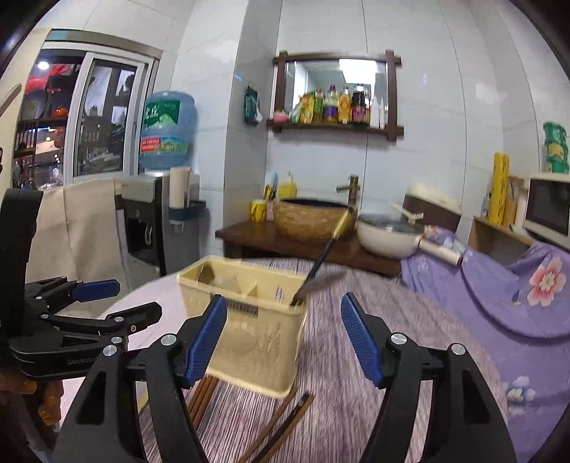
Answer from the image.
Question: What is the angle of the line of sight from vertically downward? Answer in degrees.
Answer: approx. 75°

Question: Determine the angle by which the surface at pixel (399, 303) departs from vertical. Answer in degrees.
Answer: approx. 90°

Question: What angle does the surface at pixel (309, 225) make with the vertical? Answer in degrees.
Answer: approx. 11°

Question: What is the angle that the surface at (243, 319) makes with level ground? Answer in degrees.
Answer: approx. 88°

